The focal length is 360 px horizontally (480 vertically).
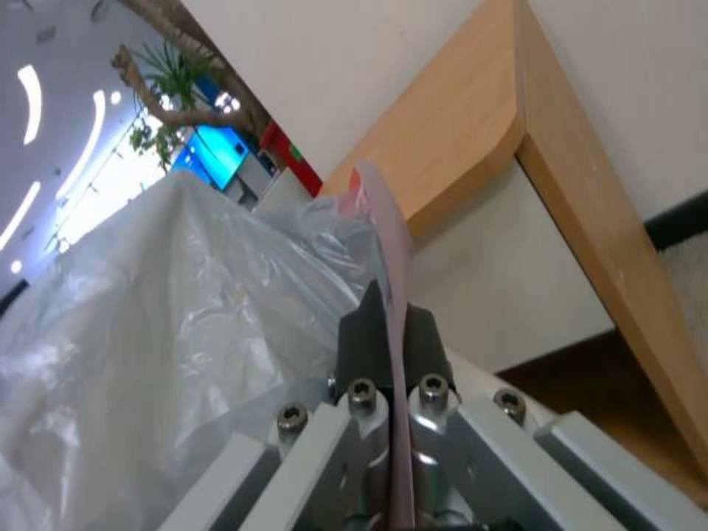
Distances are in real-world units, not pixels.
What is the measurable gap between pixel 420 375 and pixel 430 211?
7.34 inches

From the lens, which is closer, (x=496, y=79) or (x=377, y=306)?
(x=377, y=306)

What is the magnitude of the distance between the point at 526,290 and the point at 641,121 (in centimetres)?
41.0

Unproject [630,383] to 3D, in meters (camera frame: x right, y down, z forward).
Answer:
(0.360, 0.112, 0.465)

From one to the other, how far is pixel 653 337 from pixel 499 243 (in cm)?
16.3

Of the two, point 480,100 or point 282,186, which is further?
point 282,186

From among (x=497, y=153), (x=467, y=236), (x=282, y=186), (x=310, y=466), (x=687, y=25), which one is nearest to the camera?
(x=310, y=466)

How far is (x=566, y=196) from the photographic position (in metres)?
0.251

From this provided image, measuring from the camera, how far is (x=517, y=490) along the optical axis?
6.4cm

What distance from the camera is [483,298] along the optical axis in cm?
32.6

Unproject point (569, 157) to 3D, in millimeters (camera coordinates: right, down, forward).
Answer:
(187, -72, 311)

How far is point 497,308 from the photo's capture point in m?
0.328

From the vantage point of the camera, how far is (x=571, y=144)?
0.336 m

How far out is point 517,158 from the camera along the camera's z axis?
0.796 ft

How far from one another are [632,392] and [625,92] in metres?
0.324

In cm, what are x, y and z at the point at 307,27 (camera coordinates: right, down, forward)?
(-7.9, -30.2, 59.8)

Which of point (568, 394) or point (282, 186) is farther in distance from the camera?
point (282, 186)

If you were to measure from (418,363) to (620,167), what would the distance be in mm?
644

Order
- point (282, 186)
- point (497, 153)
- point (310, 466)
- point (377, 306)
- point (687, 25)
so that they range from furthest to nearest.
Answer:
point (282, 186)
point (687, 25)
point (497, 153)
point (377, 306)
point (310, 466)

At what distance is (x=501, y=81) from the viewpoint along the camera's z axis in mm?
284

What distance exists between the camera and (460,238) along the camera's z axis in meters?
0.295

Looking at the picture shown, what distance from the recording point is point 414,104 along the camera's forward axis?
47.0 centimetres

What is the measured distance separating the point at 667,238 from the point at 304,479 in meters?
0.747
